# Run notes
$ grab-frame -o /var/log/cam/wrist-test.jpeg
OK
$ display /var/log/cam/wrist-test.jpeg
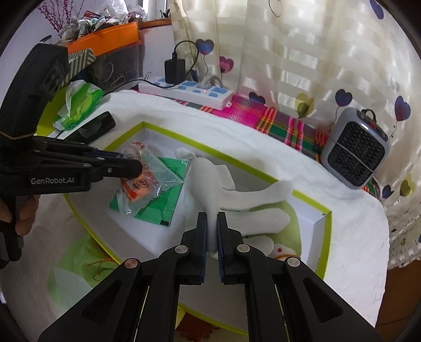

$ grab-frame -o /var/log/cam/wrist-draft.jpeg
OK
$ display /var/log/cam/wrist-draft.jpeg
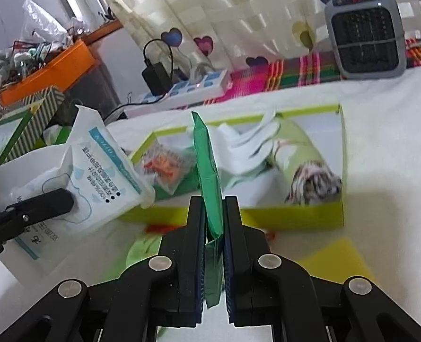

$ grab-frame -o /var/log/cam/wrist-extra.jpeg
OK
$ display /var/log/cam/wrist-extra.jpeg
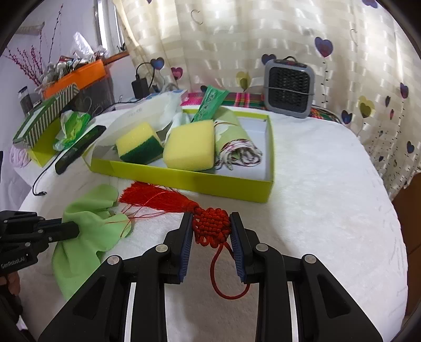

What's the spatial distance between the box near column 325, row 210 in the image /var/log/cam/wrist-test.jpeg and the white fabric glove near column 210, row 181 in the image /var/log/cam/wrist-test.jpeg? roughly 141 millimeters
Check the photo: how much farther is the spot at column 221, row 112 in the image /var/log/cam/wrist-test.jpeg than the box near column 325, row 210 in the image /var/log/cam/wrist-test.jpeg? It's 181 millimeters deeper.
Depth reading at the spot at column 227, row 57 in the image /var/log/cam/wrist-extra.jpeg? 383 millimeters from the camera.
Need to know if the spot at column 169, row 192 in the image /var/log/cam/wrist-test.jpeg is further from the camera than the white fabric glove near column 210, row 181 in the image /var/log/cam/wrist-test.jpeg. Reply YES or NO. YES
